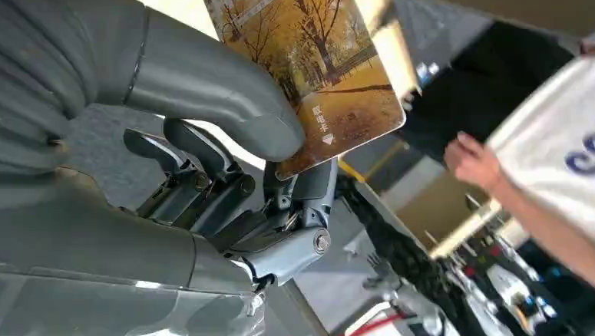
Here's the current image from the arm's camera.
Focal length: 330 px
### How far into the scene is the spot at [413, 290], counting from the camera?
1.73 m

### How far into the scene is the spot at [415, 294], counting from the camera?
1.71 m

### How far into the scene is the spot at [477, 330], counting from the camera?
1.65 m

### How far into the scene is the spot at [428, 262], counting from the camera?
1.90 m

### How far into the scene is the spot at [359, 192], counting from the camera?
2.26 m

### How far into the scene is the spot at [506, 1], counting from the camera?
0.28 m

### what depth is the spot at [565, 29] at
0.24 m

